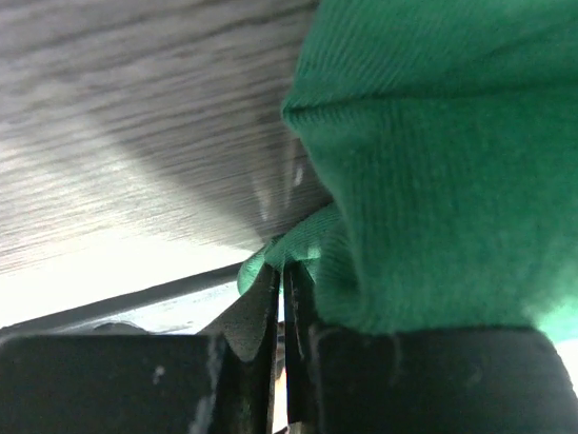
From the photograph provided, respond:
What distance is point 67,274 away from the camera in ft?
0.356

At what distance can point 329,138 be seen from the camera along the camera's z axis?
0.061 m

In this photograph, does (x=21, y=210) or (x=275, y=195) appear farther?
(x=275, y=195)

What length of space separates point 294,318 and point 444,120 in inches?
1.99

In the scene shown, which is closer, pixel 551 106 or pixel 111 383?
pixel 111 383

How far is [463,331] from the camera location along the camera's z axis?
3.4 cm

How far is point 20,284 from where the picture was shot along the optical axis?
10.5 centimetres

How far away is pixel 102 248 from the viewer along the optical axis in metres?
0.096

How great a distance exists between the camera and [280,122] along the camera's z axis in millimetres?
61

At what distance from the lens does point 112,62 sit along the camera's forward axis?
40 millimetres

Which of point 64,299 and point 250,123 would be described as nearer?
point 250,123

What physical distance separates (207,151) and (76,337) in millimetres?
36

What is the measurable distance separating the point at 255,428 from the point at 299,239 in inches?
2.24

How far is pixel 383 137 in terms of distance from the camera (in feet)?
0.197

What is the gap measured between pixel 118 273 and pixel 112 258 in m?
0.019

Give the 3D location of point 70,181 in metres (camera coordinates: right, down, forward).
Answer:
(-0.032, -0.005, 0.061)

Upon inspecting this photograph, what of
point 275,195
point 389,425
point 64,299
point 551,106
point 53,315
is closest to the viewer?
point 389,425

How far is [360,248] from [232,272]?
0.132 metres

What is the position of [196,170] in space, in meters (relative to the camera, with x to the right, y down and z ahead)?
(-0.015, -0.008, 0.069)

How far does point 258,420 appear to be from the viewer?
6.3 centimetres

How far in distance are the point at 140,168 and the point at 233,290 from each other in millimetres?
147

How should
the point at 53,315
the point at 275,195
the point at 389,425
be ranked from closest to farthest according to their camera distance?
the point at 389,425 < the point at 275,195 < the point at 53,315

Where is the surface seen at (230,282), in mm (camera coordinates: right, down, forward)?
(-27, 30, 192)
